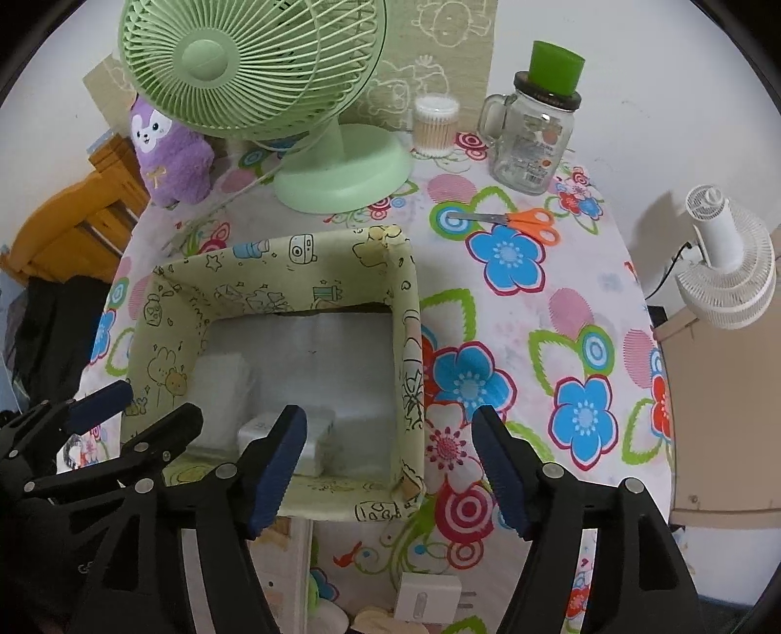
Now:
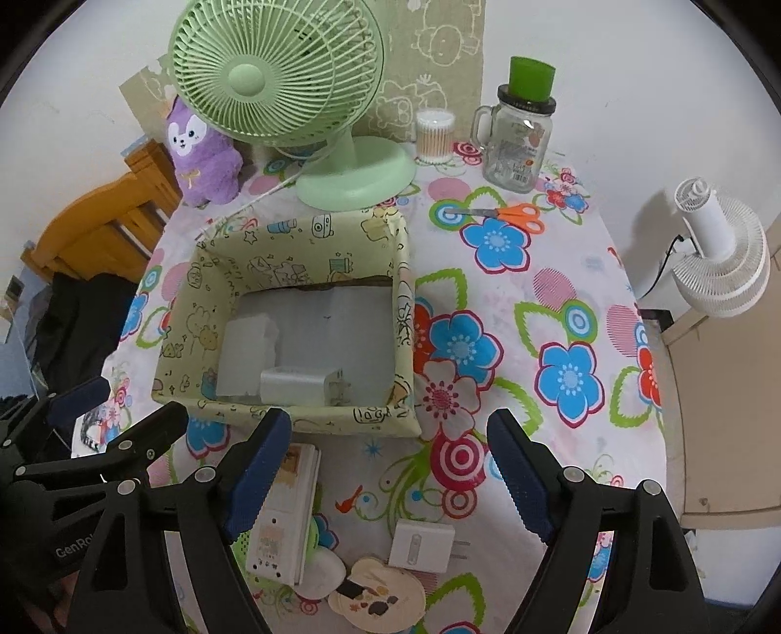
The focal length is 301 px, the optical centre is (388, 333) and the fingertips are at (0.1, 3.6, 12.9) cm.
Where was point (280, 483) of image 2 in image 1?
[276, 544]
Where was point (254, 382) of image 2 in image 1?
[230, 437]
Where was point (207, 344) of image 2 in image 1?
[176, 390]
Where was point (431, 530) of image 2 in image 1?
[438, 588]
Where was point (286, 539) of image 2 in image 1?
[286, 602]
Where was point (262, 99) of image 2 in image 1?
[226, 83]
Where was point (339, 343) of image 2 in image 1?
[327, 385]
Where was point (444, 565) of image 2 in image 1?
[451, 617]
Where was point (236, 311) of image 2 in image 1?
[207, 344]
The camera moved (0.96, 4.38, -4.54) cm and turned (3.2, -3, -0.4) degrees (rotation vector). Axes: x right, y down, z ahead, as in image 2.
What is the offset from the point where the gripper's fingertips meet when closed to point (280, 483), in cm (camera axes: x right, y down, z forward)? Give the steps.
Same point in image 1: (276, 544)
Lens distortion: too large to triangulate
Depth ≈ 20.8 cm
Right of the camera ≈ -8.6 cm
Down from the camera ≈ 11.9 cm
Offset = (right, down, depth) − fingertips = (-8.6, 11.9, 20.8) − (0.1, 3.6, 12.9) = (-8.7, 8.3, 7.9) cm
Would the fingertips close on that exact spot? no
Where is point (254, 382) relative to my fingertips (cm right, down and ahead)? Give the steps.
Same point in image 1: (230, 437)
Lens distortion: too large to triangulate
Depth ≈ 23.4 cm
Right of the camera ≈ -11.3 cm
Down from the camera ≈ 4.1 cm
Offset = (right, down, depth) − fingertips = (-11.3, 4.1, 23.4) − (0.1, 3.6, 12.9) = (-11.4, 0.5, 10.5) cm
Would the fingertips close on that exact spot? no
